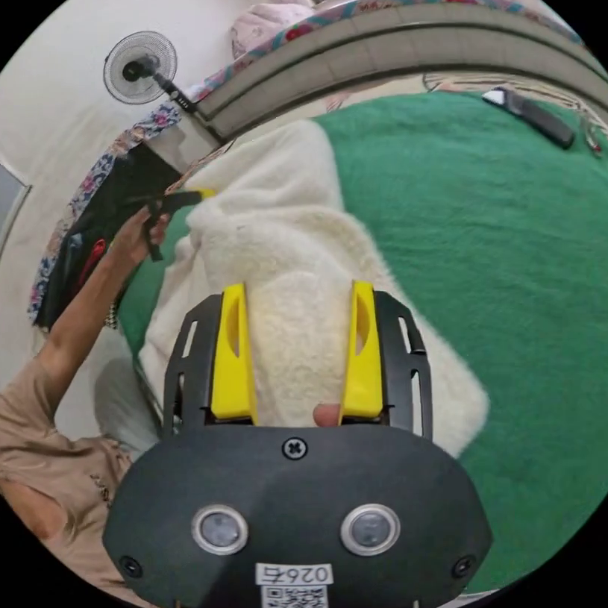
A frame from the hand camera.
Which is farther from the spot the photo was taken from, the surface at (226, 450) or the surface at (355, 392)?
The surface at (355, 392).
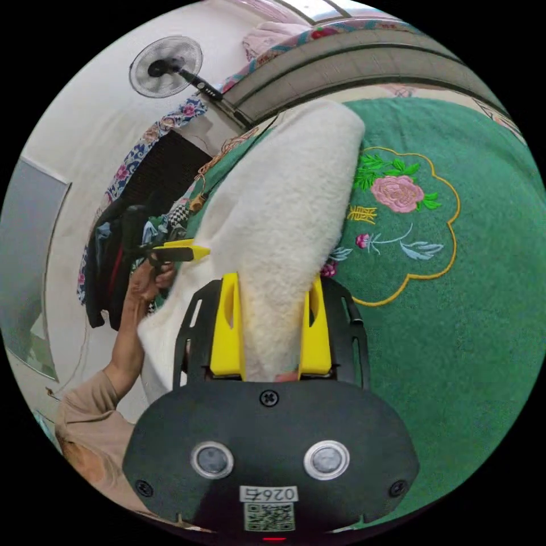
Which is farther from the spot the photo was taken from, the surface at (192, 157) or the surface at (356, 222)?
The surface at (192, 157).
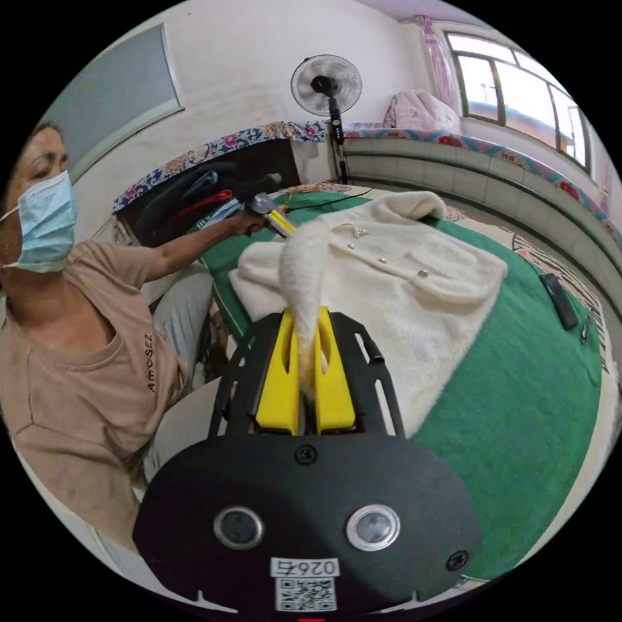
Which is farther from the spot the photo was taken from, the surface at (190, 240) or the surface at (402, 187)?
The surface at (402, 187).
